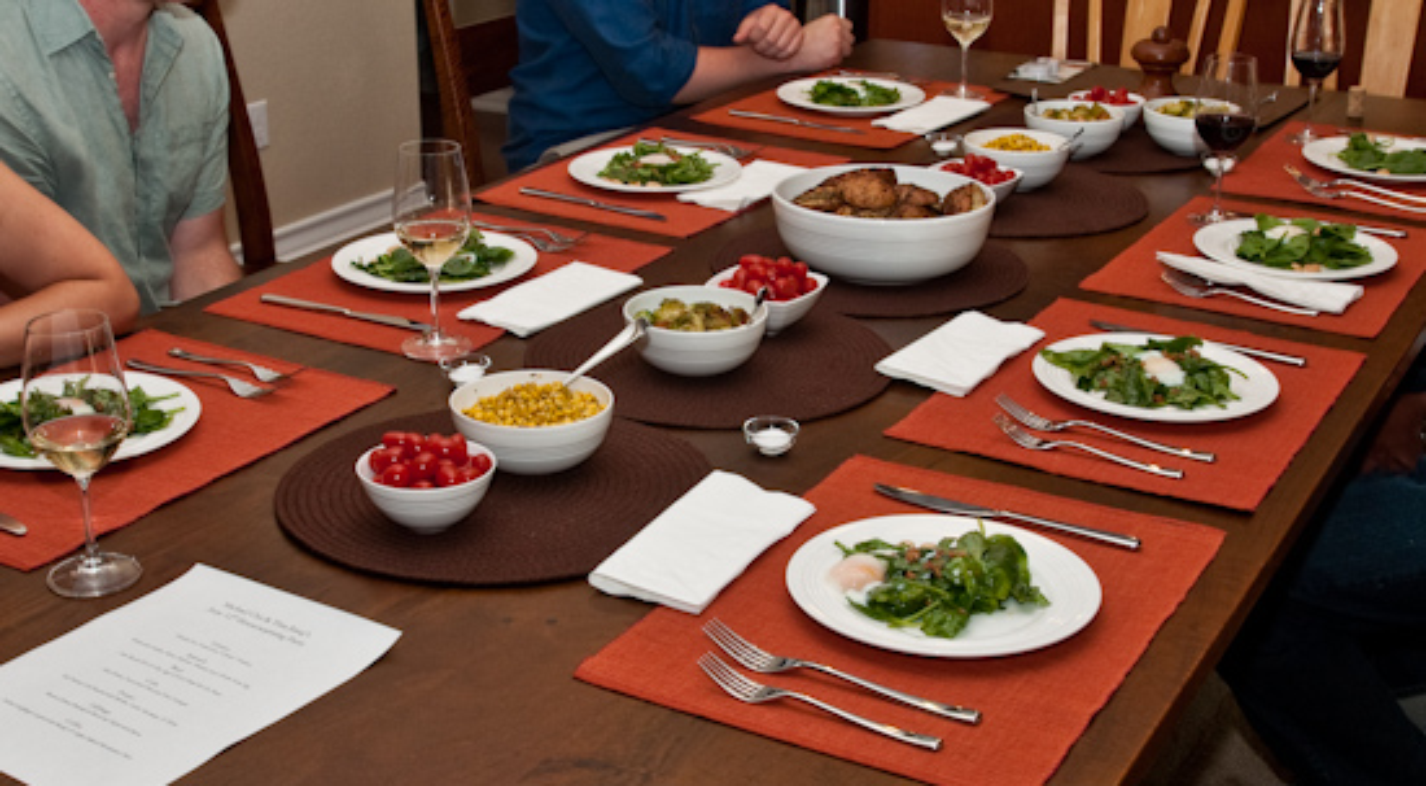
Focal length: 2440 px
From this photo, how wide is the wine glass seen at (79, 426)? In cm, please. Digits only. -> 8
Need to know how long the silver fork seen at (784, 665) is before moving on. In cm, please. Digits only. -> 20
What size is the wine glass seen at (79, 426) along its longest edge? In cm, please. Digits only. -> 21
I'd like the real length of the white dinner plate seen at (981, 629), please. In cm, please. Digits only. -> 22
